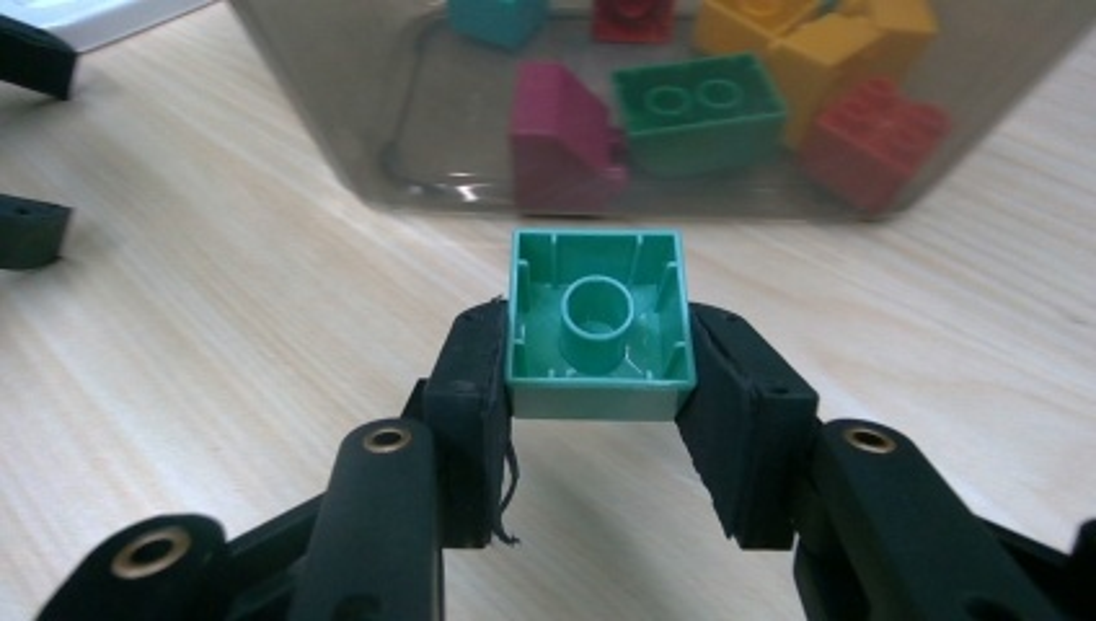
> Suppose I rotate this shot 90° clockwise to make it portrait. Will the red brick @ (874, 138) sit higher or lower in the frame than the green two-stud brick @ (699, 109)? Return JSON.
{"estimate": "lower"}
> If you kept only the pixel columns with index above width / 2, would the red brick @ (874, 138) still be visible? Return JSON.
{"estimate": "yes"}
